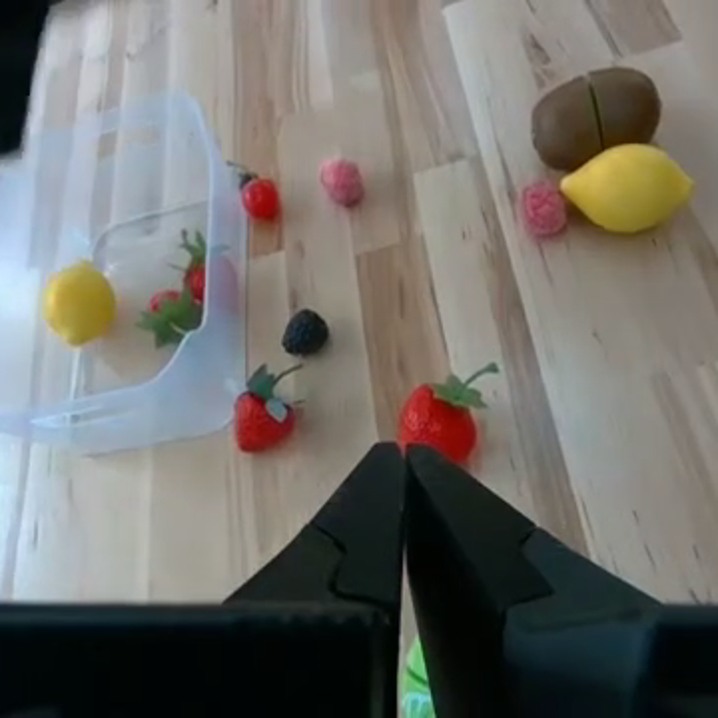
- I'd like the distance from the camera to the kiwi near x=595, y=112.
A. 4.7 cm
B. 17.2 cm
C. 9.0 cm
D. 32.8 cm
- D. 32.8 cm
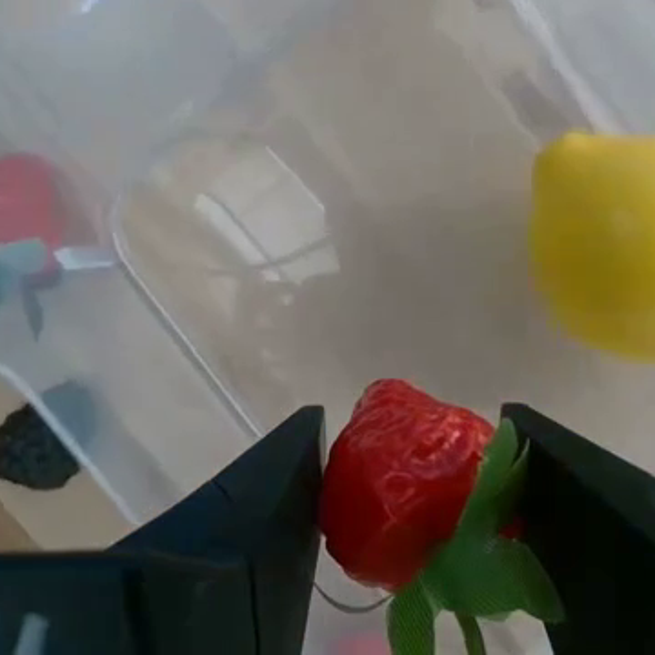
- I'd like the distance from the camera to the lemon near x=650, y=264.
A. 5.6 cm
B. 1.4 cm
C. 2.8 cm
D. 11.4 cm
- D. 11.4 cm
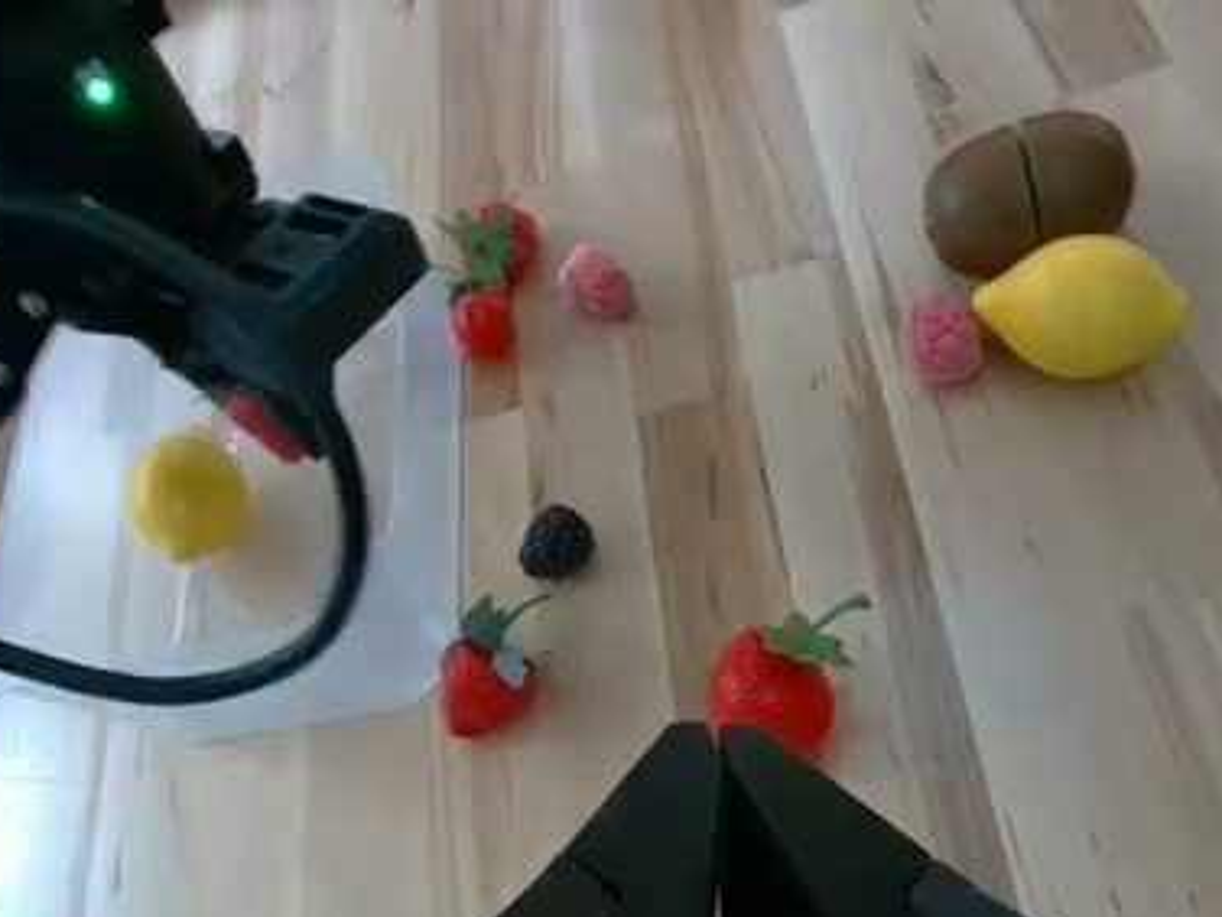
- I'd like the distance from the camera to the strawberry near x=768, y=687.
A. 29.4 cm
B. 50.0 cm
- A. 29.4 cm
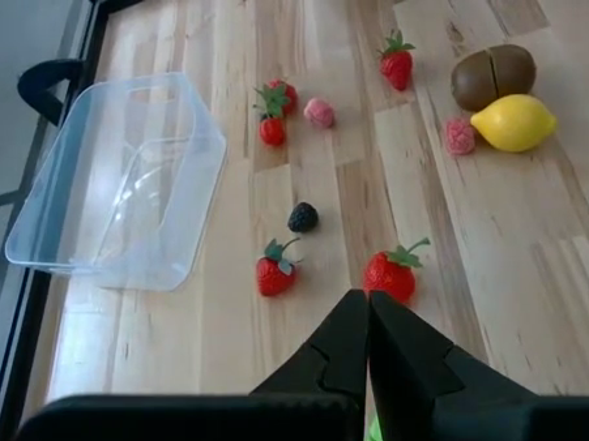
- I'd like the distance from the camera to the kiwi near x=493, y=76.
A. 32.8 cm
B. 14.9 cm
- A. 32.8 cm
